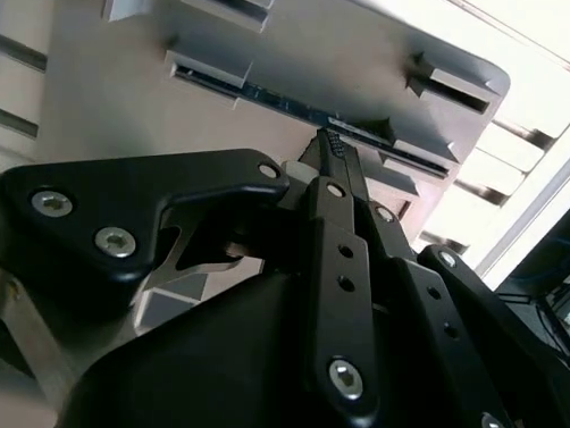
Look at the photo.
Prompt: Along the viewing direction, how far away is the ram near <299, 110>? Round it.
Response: around 21 centimeters

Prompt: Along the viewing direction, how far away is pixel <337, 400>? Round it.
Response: around 6 centimeters

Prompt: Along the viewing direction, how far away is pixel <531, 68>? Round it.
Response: around 22 centimeters

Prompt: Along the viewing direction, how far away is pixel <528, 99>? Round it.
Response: around 22 centimeters

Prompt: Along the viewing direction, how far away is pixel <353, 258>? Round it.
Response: around 9 centimeters

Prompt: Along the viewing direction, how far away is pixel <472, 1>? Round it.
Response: around 20 centimeters

